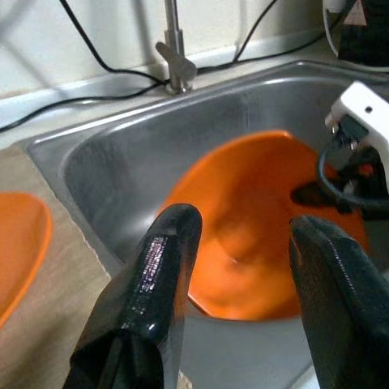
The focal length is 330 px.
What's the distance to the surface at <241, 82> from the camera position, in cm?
54.8 centimetres

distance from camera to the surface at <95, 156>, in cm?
42.2 centimetres

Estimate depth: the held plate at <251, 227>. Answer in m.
0.385 metres

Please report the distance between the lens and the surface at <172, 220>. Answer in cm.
8.4 centimetres

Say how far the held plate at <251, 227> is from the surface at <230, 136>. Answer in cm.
21.9 centimetres

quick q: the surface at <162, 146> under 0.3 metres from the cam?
No

